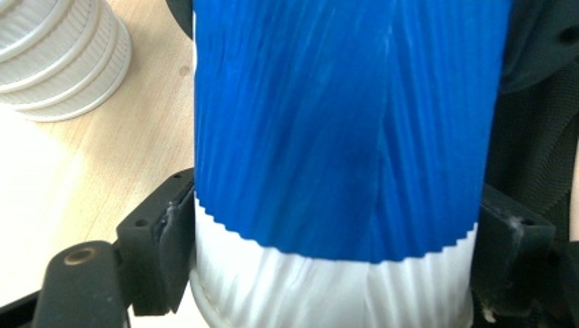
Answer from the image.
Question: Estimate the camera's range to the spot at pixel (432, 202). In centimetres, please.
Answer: ~5.0 centimetres

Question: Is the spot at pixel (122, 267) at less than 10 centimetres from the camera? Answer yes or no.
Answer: yes

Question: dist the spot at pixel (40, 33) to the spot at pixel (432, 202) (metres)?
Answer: ~0.154 metres

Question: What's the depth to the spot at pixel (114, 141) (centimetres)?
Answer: ~15.5 centimetres

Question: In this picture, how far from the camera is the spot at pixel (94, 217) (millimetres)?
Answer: ~145 millimetres

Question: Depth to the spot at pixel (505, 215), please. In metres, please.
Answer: ~0.064 metres

